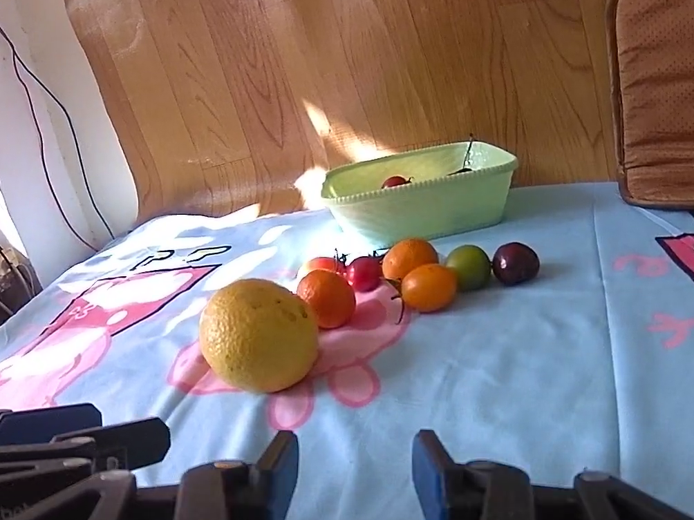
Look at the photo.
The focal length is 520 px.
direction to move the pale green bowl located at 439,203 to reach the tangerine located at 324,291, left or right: left
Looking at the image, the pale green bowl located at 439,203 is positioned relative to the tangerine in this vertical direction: up.
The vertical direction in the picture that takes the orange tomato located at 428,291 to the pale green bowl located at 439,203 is up.
